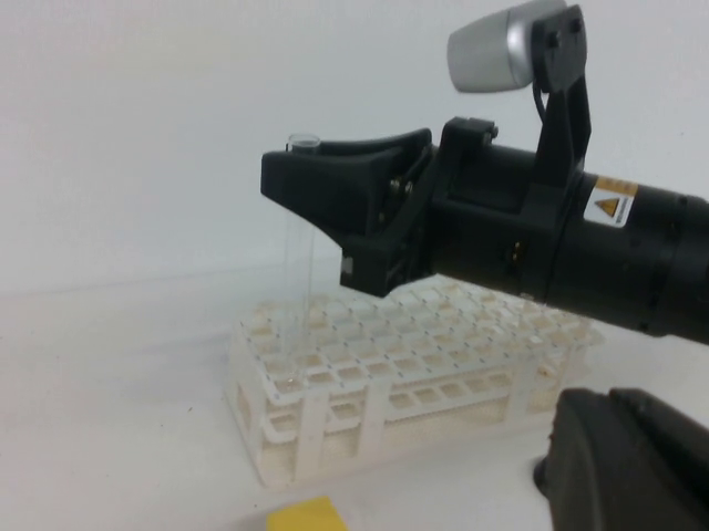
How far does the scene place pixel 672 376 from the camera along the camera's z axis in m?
0.531

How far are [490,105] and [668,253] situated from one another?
0.414 metres

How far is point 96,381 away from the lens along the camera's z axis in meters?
0.486

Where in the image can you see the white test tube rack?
(443,354)

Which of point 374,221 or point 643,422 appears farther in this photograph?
point 374,221

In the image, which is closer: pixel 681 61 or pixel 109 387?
pixel 109 387

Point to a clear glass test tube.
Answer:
(297, 260)

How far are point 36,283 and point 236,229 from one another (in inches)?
6.81

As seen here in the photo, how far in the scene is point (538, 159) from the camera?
0.277 meters

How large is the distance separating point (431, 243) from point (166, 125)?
1.083 feet

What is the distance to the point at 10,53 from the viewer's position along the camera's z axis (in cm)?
49.0

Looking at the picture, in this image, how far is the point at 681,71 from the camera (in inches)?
28.15

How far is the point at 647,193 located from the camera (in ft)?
0.923

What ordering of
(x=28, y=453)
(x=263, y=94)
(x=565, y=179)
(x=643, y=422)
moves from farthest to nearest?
1. (x=263, y=94)
2. (x=28, y=453)
3. (x=565, y=179)
4. (x=643, y=422)

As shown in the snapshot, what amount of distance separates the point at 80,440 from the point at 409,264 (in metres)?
0.260

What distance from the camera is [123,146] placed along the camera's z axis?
54.9cm

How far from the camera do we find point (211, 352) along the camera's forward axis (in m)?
0.527

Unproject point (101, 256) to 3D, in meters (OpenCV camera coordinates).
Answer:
(-0.219, -0.014, 0.581)

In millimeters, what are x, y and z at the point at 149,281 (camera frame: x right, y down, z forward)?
(-189, 8, 615)
